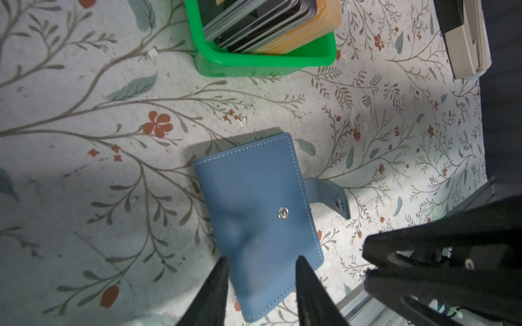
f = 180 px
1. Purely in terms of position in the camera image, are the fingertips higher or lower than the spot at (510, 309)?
The fingertips are higher in the camera image.
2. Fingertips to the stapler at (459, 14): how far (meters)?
Close to 0.445 meters.
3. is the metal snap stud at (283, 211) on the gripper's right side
Yes.
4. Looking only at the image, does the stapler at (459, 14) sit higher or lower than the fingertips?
In the image, the stapler at (459, 14) appears higher than the fingertips.
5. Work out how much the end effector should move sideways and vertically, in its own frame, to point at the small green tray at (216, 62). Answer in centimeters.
Shift 2.0 centimeters to the left and 8.9 centimeters up.
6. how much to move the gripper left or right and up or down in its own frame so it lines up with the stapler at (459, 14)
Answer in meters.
Aligning the claw with the stapler at (459, 14) in the gripper's own frame takes 0.309 meters to the right and 0.154 meters up.
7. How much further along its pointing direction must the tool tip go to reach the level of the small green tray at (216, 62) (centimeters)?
Close to 3.6 centimeters.
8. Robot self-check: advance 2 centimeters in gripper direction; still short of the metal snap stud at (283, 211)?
Yes.
